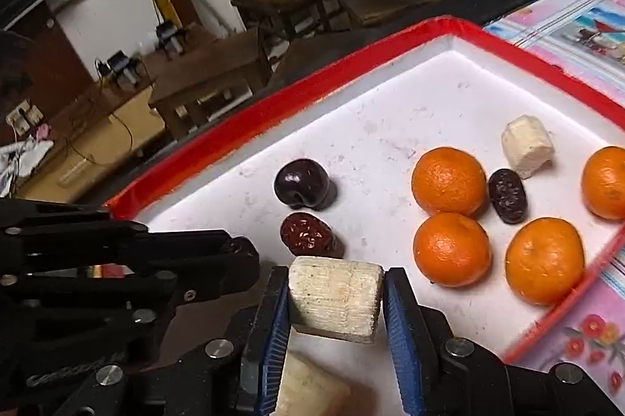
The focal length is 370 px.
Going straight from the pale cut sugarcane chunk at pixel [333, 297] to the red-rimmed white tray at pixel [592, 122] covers 191 mm.
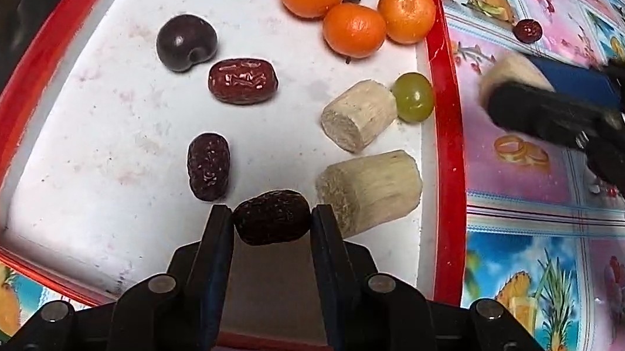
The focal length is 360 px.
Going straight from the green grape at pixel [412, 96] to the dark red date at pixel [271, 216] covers 99 mm.
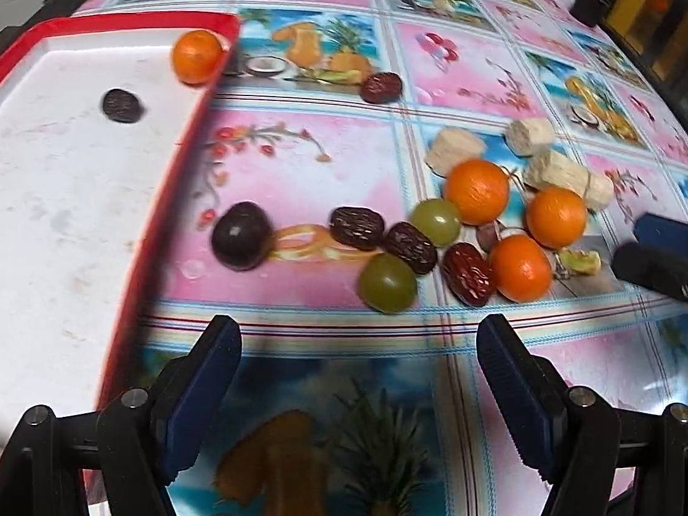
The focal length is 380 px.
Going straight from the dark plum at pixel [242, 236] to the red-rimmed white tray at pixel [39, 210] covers 125 mm.
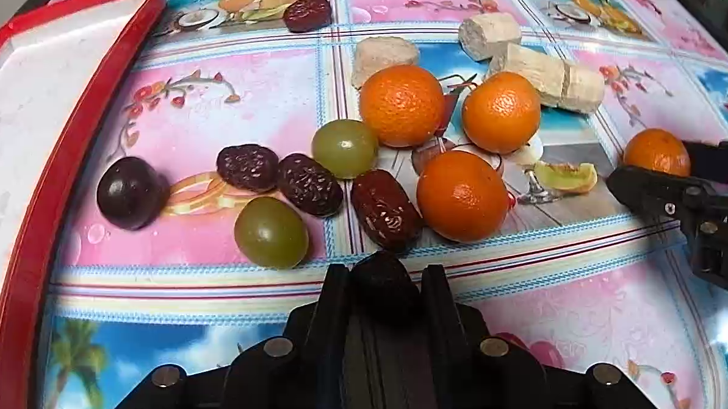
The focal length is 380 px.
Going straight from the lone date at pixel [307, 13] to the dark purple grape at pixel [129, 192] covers 140 mm.
